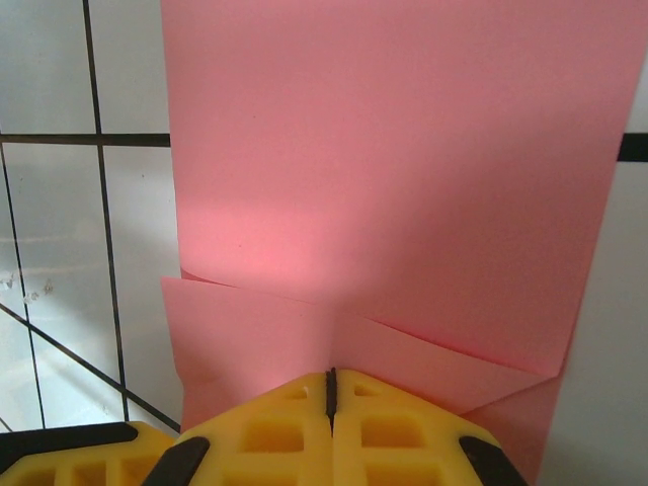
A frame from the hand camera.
Q1. Give me the range from the camera to pixel x=220, y=352. In mm, please.
A1. approximately 119 mm

Q2. Give me the range from the camera to pixel x=409, y=350. In mm, please.
A2. approximately 82 mm

Q3. Give me the range from the camera to pixel x=327, y=413. In mm, please.
A3. approximately 71 mm

Q4. Give me the range from the camera to pixel x=274, y=266. In mm, please.
A4. approximately 100 mm

Q5. Give me the range from the camera to pixel x=587, y=408. In mm, please.
A5. approximately 65 mm

Q6. Give me the range from the camera to pixel x=169, y=356. In mm, please.
A6. approximately 138 mm

Q7. Pixel x=560, y=453: less than 100 mm from camera?
A7. yes

